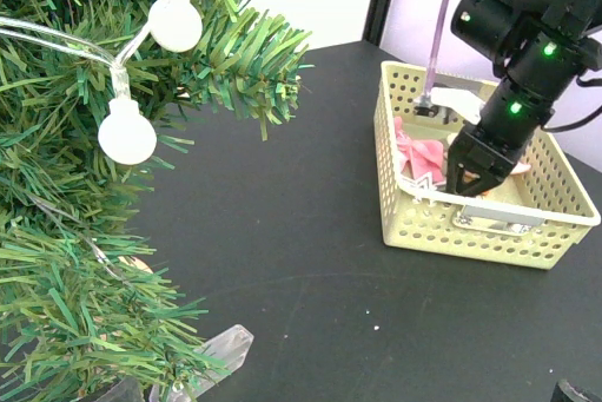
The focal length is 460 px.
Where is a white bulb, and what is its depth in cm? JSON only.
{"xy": [126, 134], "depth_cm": 13.3}
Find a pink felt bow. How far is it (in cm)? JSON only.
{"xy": [425, 153], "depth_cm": 61.0}
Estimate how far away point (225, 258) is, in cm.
42.3
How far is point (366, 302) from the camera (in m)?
0.420
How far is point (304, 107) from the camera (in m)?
0.648
